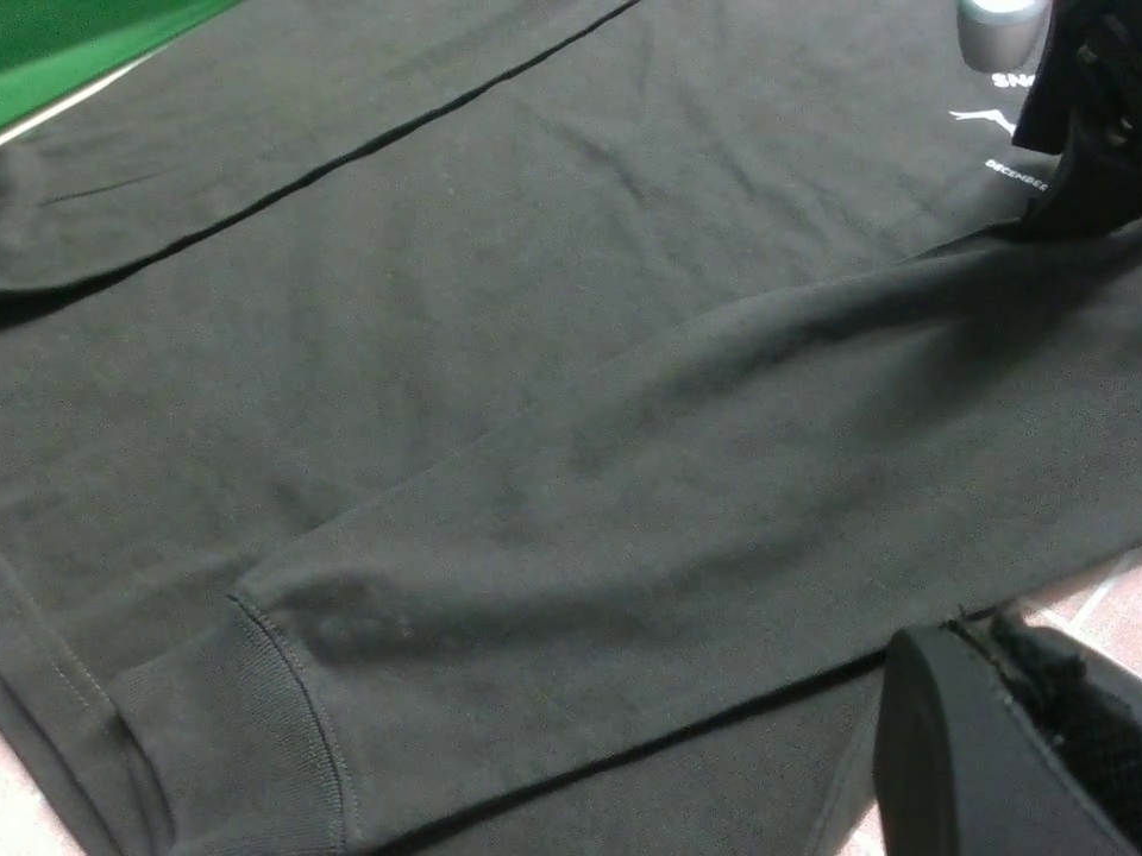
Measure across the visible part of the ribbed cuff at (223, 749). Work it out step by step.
Actual span ≈ 5.2 cm
Opposite edges: (153, 773), (316, 718)
Span in pixels = sqrt((316 - 153)^2 + (773 - 718)^2) = 172 px
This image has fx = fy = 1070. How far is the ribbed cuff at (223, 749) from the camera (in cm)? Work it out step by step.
Depth = focal length * actual span / span in pixels = 1070 * 5.2 / 172 = 32.3 cm
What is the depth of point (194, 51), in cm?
56.7
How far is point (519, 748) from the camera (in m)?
0.34
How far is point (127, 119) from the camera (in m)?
0.54
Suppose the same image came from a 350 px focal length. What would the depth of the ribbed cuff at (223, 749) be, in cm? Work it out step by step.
Depth = focal length * actual span / span in pixels = 350 * 5.2 / 172 = 10.6 cm
